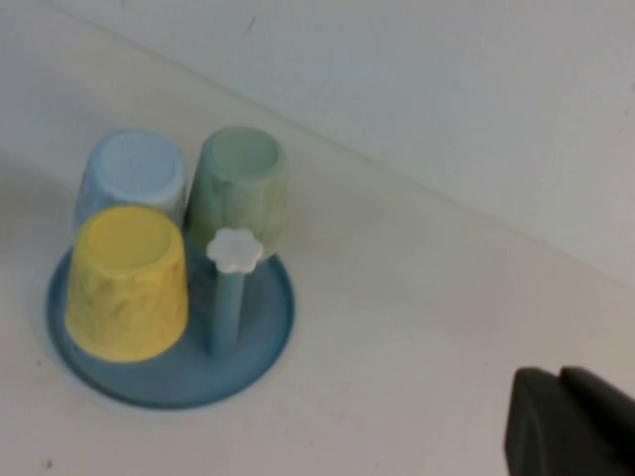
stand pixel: column 273, row 316
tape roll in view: no
